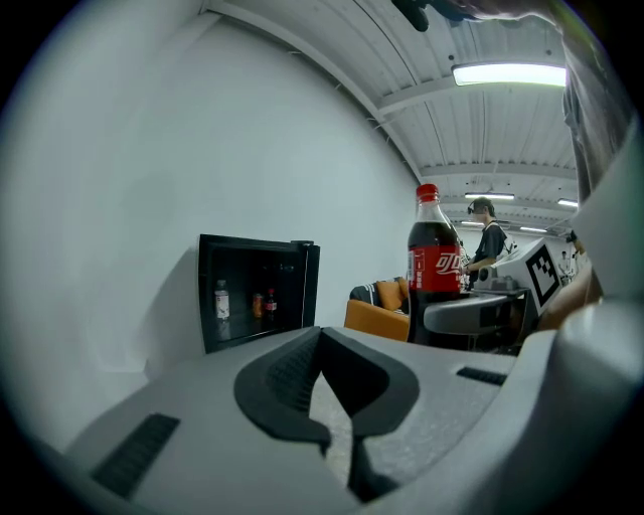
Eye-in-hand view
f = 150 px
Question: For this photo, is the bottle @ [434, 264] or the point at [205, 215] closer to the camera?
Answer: the bottle @ [434, 264]

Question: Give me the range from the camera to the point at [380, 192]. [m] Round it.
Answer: 1.83 metres

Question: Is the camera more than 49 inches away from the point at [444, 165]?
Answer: yes

